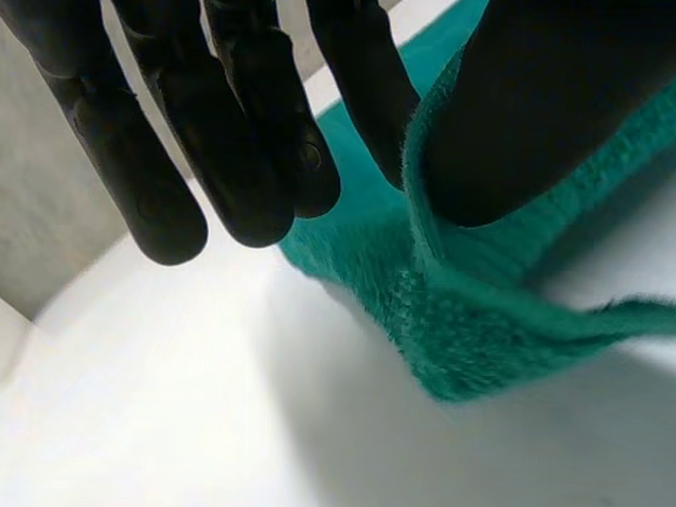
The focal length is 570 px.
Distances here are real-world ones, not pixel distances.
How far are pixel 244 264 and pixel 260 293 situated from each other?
4.7 centimetres

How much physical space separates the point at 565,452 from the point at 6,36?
610 mm

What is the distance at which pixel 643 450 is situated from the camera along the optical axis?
129 mm

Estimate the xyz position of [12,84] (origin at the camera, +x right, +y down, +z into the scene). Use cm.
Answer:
(-32.7, -17.0, 55.3)

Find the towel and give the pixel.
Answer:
(476, 320)

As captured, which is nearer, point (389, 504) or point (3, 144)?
point (389, 504)

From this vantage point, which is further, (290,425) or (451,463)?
(290,425)

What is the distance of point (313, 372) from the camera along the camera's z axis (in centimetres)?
21.8

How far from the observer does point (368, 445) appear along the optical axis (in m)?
0.17

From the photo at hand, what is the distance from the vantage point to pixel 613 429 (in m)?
0.14

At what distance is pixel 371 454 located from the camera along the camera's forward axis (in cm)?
17.2

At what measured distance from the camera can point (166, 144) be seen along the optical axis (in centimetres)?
62.1

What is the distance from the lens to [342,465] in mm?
175

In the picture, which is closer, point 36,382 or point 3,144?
point 36,382

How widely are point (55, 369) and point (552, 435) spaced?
396mm

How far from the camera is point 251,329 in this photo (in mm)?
274

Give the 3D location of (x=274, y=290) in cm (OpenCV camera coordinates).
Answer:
(-3.2, 1.9, 28.7)

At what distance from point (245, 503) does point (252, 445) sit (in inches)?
0.92
